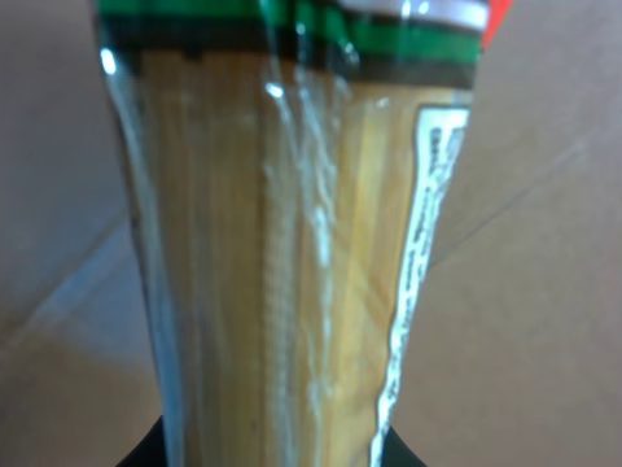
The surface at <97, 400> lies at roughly 0.240 m from the camera.
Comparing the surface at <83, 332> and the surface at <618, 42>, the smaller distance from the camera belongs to the surface at <618, 42>.
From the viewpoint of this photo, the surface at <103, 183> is 0.175 m away.
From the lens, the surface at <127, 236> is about 0.191 m away.
